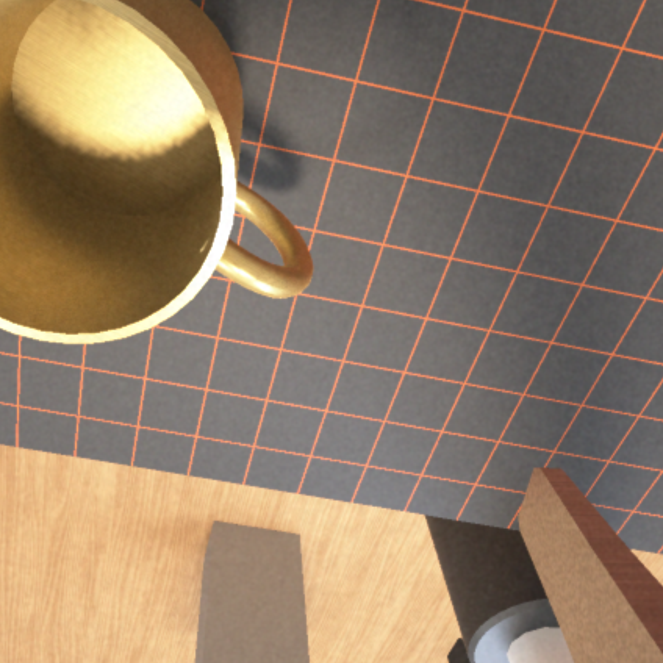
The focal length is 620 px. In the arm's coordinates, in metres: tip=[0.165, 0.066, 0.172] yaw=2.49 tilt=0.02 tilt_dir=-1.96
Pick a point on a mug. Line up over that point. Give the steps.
Mug: at (66, 154)
Going straight down, the gripper lands at: (252, 263)
Gap right in the picture ≈ -0.075 m
Gap up in the picture ≈ 0.009 m
Picture right, in the arm's axes = (cos(yaw), sin(yaw)) = (cos(2.49), sin(2.49)) = (-0.795, 0.606)
Picture up, in the arm's axes = (-sin(yaw), cos(yaw)) = (-0.606, -0.795)
Move = gap right · picture right + gap up · picture up = -0.075 · (-0.795, 0.606) + 0.009 · (-0.606, -0.795) = (0.054, -0.053) m
Goal = tip + move = (0.165, 0.066) + (0.054, -0.053) = (0.219, 0.013) m
Length of the move = √(0.054² + (-0.053)²) = 0.076 m
Lined up before the move (within 0.02 m)? 0.076 ≥ 0.02, so no
